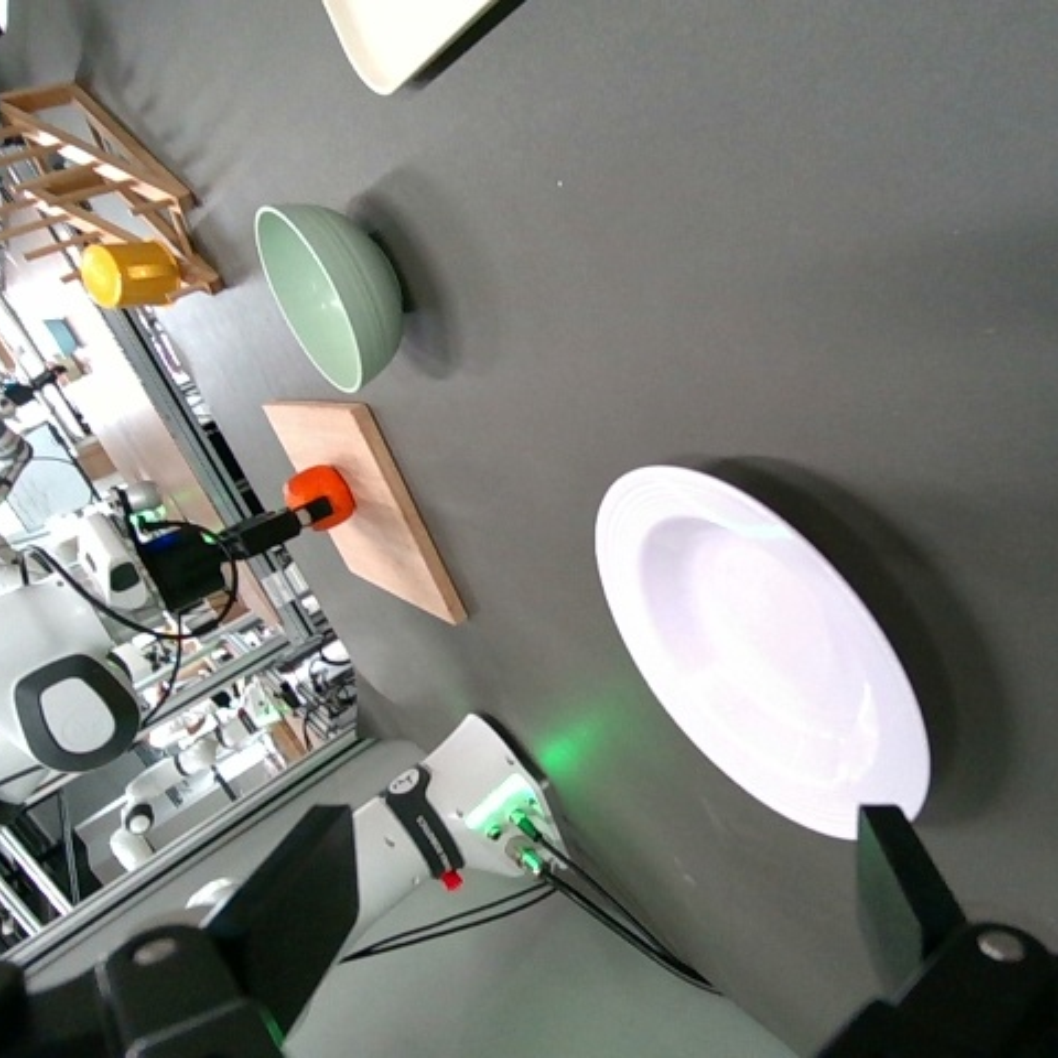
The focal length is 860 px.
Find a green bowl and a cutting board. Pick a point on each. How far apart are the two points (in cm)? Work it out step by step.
Green bowl: pixel (333, 281), depth ≈ 53.6 cm
Cutting board: pixel (386, 545), depth ≈ 91.9 cm
Offset across the image ≈ 19.2 cm
Depth offset = 91.9 − 53.6 = 38.3 cm
Distance = √(offset across the image² + depth offset²) = √(19.2² + 38.3²) = 42.8 cm
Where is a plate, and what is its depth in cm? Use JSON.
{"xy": [743, 629], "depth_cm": 46.3}
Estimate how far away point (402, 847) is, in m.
0.926
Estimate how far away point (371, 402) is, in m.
0.767
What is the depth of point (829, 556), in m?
0.392
